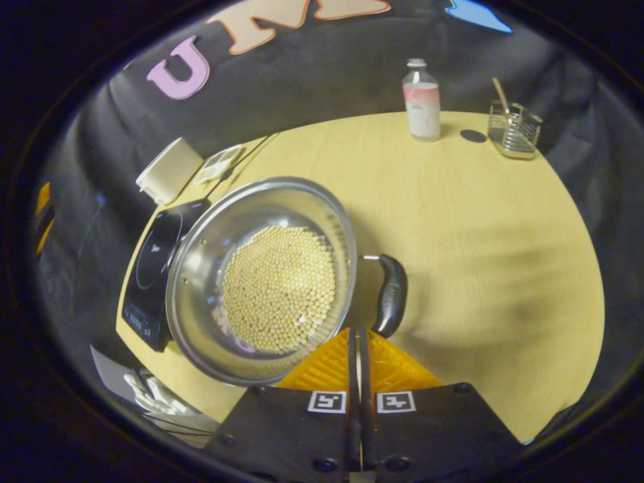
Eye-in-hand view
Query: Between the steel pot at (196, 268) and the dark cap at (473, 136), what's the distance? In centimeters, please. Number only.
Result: 56.1
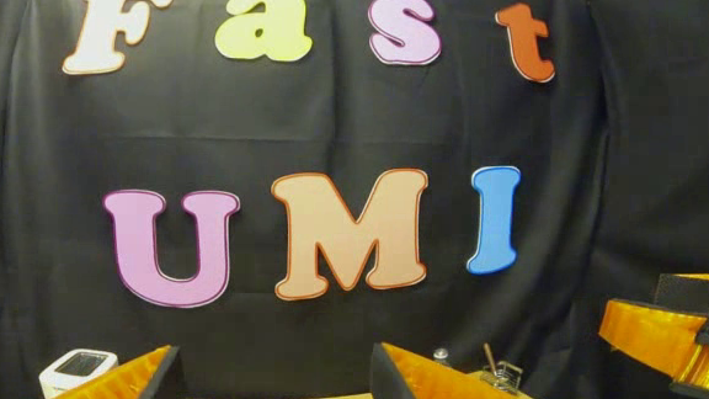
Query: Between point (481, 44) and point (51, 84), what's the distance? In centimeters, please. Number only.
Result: 107.9
